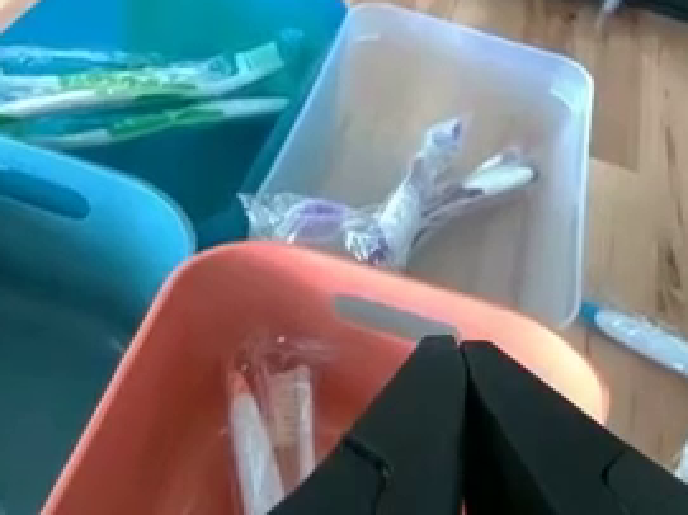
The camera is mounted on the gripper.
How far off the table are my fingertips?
19.3 cm
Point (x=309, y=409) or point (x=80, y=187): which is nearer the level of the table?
point (x=309, y=409)
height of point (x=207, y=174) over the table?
0.0 cm
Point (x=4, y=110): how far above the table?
6.6 cm
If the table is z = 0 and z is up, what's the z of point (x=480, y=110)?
2.3 cm
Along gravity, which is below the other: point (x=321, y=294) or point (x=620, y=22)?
point (x=620, y=22)
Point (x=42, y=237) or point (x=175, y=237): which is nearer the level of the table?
point (x=42, y=237)
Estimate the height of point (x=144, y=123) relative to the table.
3.2 cm
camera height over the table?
28.2 cm
